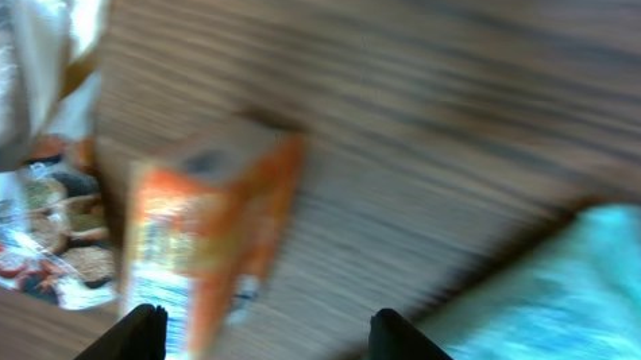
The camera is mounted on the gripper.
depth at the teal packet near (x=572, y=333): 0.11 meters
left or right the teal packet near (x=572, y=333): right
